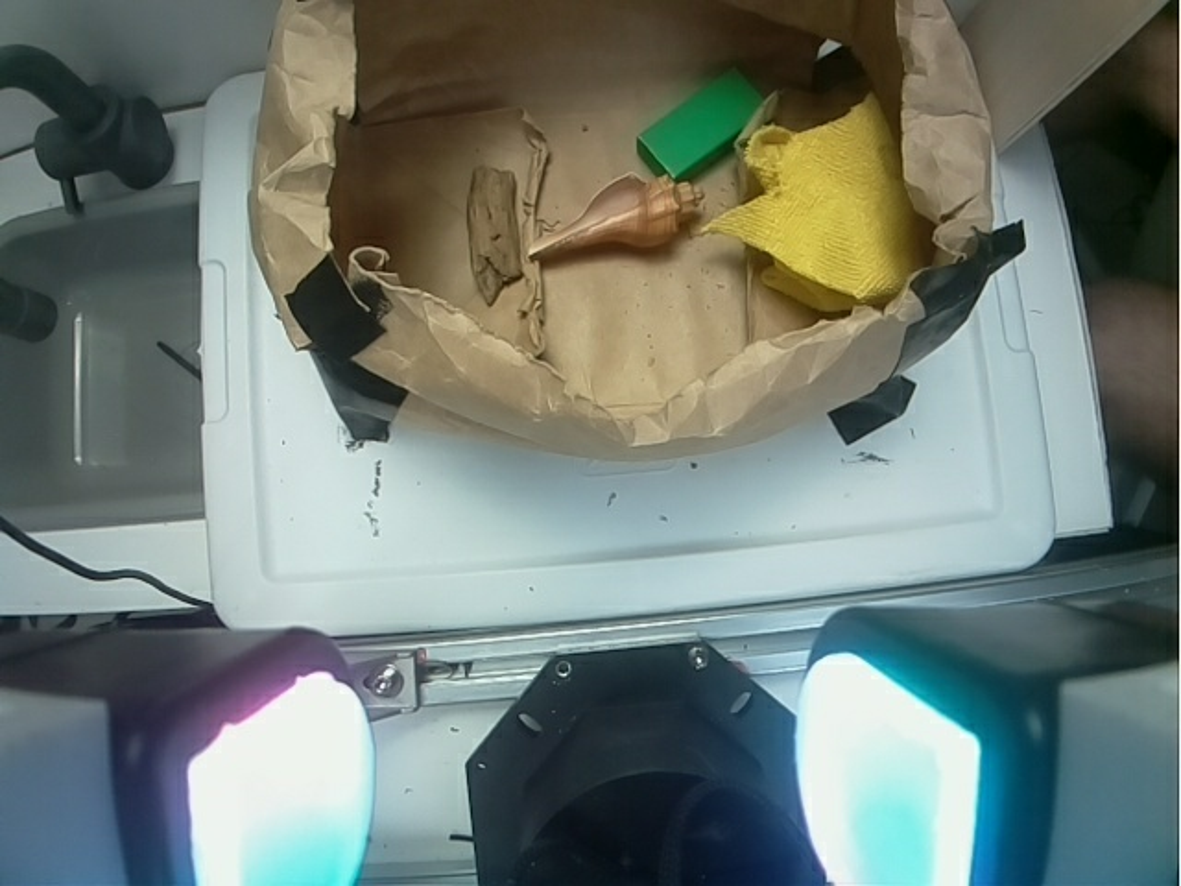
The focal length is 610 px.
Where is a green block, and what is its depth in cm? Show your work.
Position in the image: (698, 130)
Edge pixels: (651, 167), (753, 91)
Span in pixels = sqrt((753 - 651)^2 + (167 - 91)^2) = 127 px
True span ≈ 6.2 cm
Distance from the camera = focal length * true span / span in pixels = 610 * 6.2 / 127 = 29.8 cm
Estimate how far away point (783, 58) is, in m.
0.290
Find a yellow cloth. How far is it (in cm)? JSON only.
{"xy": [831, 216], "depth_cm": 24.7}
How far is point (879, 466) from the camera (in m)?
0.283
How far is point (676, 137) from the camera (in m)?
0.288
